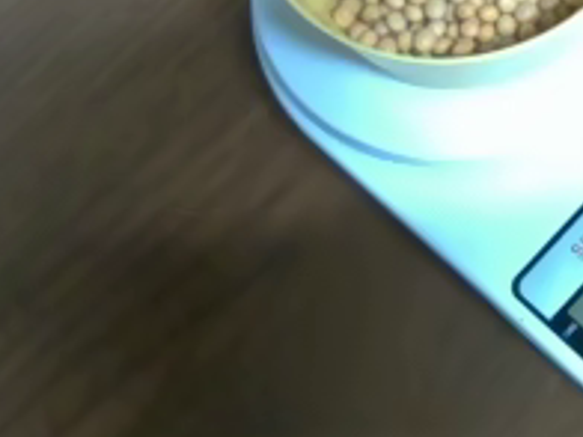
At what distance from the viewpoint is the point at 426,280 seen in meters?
0.330

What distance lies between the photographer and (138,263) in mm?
363

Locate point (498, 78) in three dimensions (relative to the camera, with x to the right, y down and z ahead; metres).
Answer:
(0.062, -0.042, 0.288)

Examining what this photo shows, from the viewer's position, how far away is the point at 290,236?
0.350 m

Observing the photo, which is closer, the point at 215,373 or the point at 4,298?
the point at 215,373

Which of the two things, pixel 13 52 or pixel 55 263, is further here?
pixel 13 52

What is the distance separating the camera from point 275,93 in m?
0.344

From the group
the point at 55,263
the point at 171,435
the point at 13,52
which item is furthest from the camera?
the point at 13,52

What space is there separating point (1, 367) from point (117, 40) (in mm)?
130

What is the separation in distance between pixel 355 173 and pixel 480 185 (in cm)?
4.2

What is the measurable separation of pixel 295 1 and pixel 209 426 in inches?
5.71

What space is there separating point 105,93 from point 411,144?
135 millimetres

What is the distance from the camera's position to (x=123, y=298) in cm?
36.1

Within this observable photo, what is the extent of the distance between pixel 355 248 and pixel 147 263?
7.6 centimetres

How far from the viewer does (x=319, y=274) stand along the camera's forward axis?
34.2 centimetres

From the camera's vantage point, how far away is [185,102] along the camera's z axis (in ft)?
1.242

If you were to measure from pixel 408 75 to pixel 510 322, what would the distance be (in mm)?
83

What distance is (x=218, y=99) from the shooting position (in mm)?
375

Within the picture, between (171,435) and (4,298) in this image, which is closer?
(171,435)

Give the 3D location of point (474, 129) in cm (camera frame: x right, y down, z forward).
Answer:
(5.8, -2.8, 30.2)

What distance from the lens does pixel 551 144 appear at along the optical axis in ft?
0.999

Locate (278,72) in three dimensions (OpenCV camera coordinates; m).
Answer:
(-0.003, -0.049, 0.339)

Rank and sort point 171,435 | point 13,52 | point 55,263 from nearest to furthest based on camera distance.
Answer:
point 171,435, point 55,263, point 13,52
